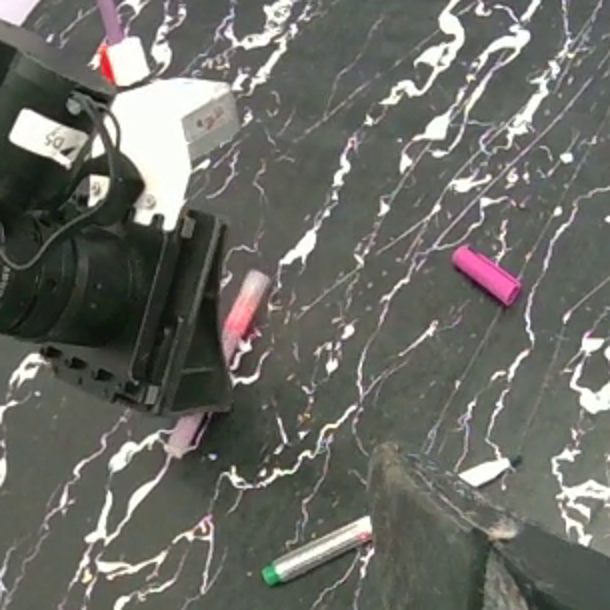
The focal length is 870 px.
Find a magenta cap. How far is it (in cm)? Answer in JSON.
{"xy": [481, 269], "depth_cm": 45.4}
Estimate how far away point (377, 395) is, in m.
0.455
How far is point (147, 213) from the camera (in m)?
0.388
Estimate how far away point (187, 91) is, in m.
0.396
